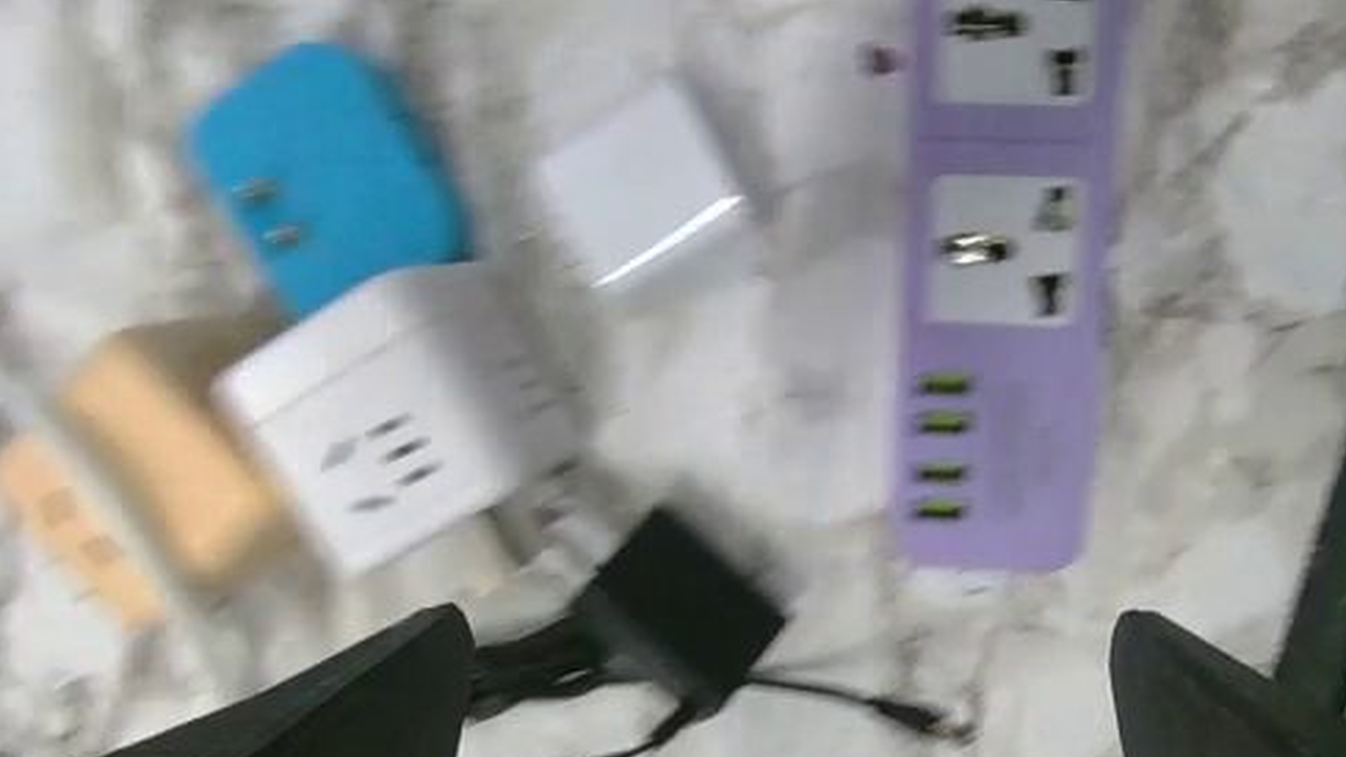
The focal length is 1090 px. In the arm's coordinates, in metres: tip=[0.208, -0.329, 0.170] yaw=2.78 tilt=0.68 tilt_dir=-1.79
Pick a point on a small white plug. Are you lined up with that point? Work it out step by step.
Small white plug: at (642, 192)
Where the gripper would land if it went straight down: (874, 456)
Error right in the picture ~ -0.054 m
Error up in the picture ~ 0.068 m
Picture right, in the arm's axes = (cos(yaw), sin(yaw)) = (cos(2.78), sin(2.78)) = (-0.935, 0.354)
Picture up, in the arm's axes = (-sin(yaw), cos(yaw)) = (-0.354, -0.935)
Move = error right * picture right + error up * picture up = -0.054 * (-0.935, 0.354) + 0.068 * (-0.354, -0.935) = (0.026, -0.083) m
Goal = tip + move = (0.208, -0.329) + (0.026, -0.083) = (0.234, -0.412) m
Length of the move = sqrt(0.026**2 + (-0.083)**2) = 0.087 m
Lined up (within 0.02 m)? 0.087 >= 0.02, so no
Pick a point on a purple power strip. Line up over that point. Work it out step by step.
Purple power strip: at (996, 211)
Where the gripper would land if it went straight down: (874, 456)
Error right in the picture ~ 0.029 m
Error up in the picture ~ 0.064 m
Picture right, in the arm's axes = (cos(yaw), sin(yaw)) = (cos(2.78), sin(2.78)) = (-0.935, 0.354)
Picture up, in the arm's axes = (-sin(yaw), cos(yaw)) = (-0.354, -0.935)
Move = error right * picture right + error up * picture up = 0.029 * (-0.935, 0.354) + 0.064 * (-0.354, -0.935) = (-0.050, -0.050) m
Goal = tip + move = (0.208, -0.329) + (-0.050, -0.050) = (0.158, -0.379) m
Length of the move = sqrt((-0.050)**2 + (-0.050)**2) = 0.071 m
Lined up to begin with (within 0.02 m)? 0.071 >= 0.02, so no
